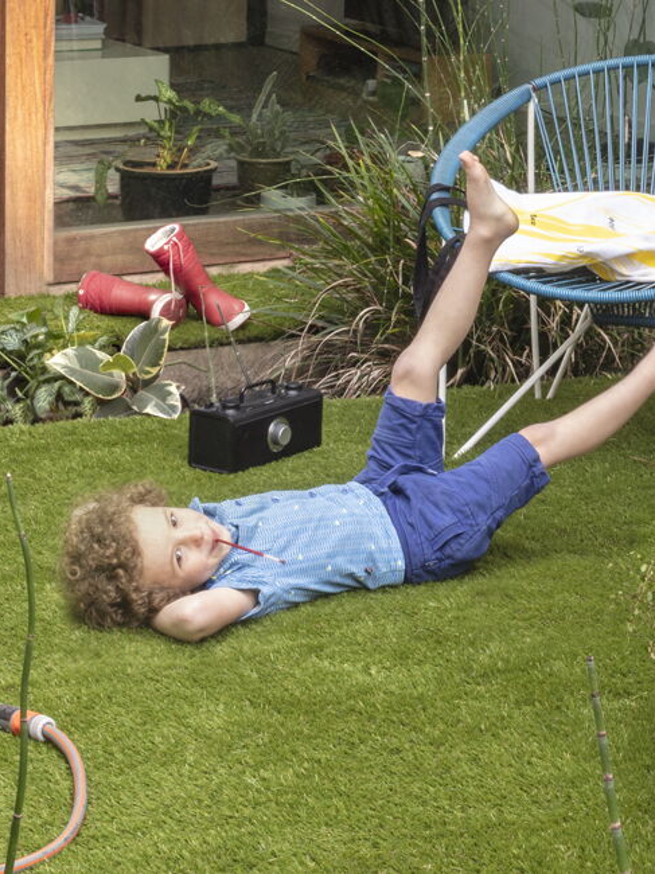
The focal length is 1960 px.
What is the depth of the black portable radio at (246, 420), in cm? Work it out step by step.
Opposite edges: (188, 447), (322, 403)
True size ≈ 31.6 cm
Size in pixels = sqrt((322 - 188)^2 + (447 - 403)^2) = 141 px
Depth = focal length * true size / size in pixels = 1960 * 31.6 / 141 = 439.3 cm
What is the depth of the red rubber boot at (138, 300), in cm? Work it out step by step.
Opposite edges: (77, 287), (185, 316)
True size ≈ 30.4 cm
Size in pixels = sqrt((185 - 77)^2 + (316 - 287)^2) = 112 px
Depth = focal length * true size / size in pixels = 1960 * 30.4 / 112 = 532.0 cm
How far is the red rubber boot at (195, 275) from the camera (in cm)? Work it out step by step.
Opposite edges: (156, 230), (238, 328)
True size ≈ 34.3 cm
Size in pixels = sqrt((238 - 156)^2 + (328 - 230)^2) = 128 px
Depth = focal length * true size / size in pixels = 1960 * 34.3 / 128 = 525.2 cm
